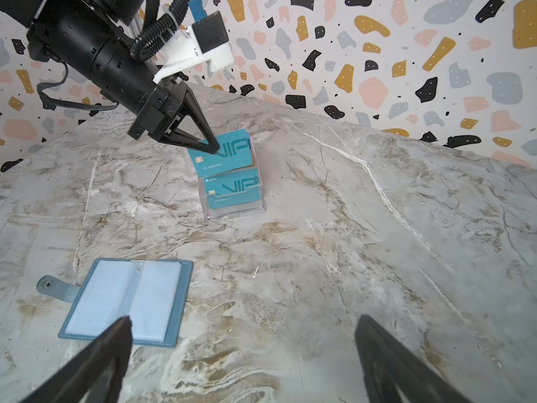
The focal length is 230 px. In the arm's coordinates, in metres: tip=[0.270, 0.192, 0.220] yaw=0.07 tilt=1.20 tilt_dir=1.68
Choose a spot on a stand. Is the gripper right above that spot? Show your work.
Stand: pixel (238, 213)
Spot straight below the gripper: (262, 382)
Offset right in the picture ≈ -0.027 m
Offset up in the picture ≈ 0.213 m
Picture right, in the arm's axes = (cos(yaw), sin(yaw)) = (cos(0.07), sin(0.07)) = (0.998, 0.070)
Picture up, in the arm's axes = (-sin(yaw), cos(yaw)) = (-0.070, 0.998)
Move = offset right × picture right + offset up × picture up = -0.027 × (0.998, 0.070) + 0.213 × (-0.070, 0.998) = (-0.042, 0.211) m
Target = tip + move = (0.270, 0.192) + (-0.042, 0.211) = (0.228, 0.403) m
Distance to move = √((-0.042)² + 0.211²) = 0.215 m
Lined up (within 0.02 m)? 0.215 ≥ 0.02, so no
